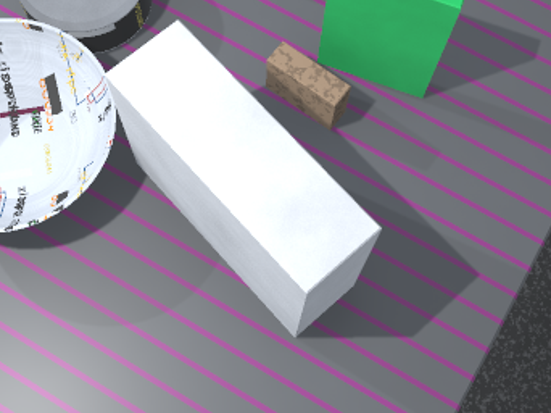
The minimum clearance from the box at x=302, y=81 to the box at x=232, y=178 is 50 millimeters.
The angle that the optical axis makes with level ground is 70°.
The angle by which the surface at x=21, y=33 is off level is 62°.
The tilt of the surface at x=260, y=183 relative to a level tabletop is 0°.
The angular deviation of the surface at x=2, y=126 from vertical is 90°.
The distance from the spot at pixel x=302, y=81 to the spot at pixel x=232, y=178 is 129 millimeters.
